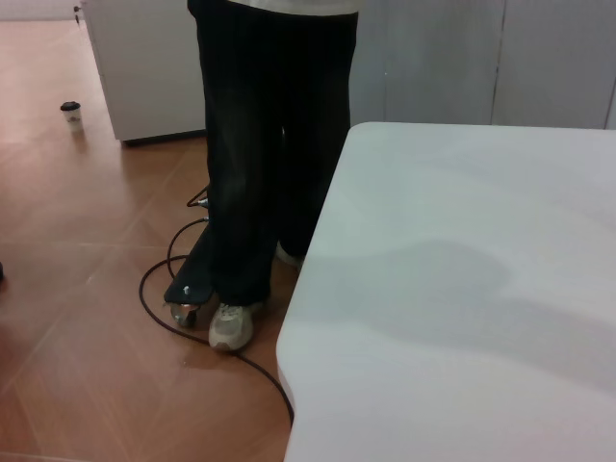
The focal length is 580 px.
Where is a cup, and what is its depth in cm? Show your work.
Location: (71, 111)
Opposite edges: (70, 102), (73, 131)
Size in pixels = √((73 − 70)² + (131 − 102)²) = 29 px
True size ≈ 12.3 cm
Distance from the camera = focal length × true size / size in pixels = 580 × 12.3 / 29 = 246.0 cm
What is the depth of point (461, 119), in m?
1.821
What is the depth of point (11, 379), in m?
1.326
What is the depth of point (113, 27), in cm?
200.2
